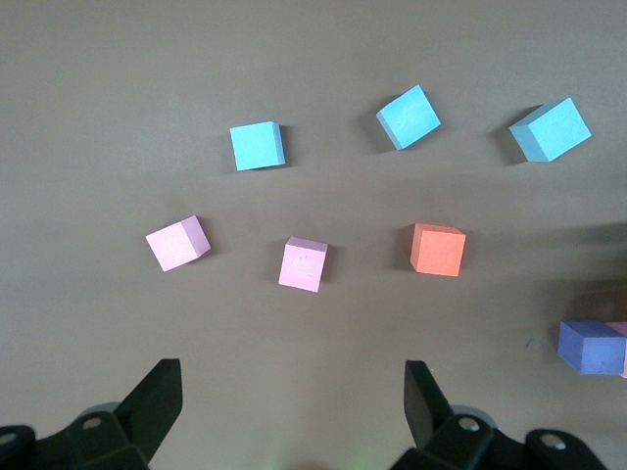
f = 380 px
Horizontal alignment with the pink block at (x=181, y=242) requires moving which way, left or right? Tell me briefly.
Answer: Left, that's it.
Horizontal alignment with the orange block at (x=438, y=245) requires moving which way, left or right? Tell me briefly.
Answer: Right, that's it.
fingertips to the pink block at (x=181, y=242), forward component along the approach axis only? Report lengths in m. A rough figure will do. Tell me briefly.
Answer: 0.40 m forward.
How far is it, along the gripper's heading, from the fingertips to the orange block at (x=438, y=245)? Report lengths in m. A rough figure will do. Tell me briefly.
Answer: Looks like 0.37 m.
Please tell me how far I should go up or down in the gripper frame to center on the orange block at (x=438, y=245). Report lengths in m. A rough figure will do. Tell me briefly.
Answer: 0.02 m up in the tool frame.
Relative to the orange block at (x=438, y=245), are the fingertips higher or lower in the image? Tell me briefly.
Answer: In the image, the fingertips appear lower than the orange block at (x=438, y=245).
